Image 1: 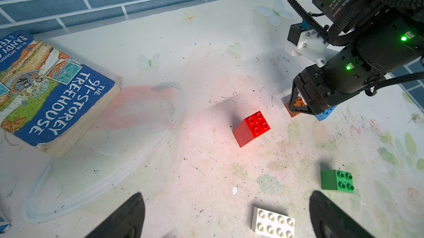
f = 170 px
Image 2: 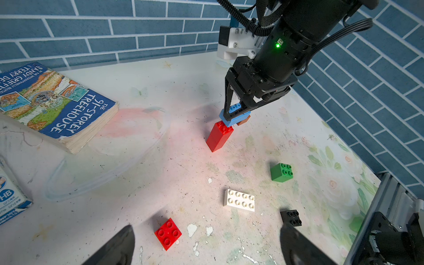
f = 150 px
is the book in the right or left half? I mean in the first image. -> left
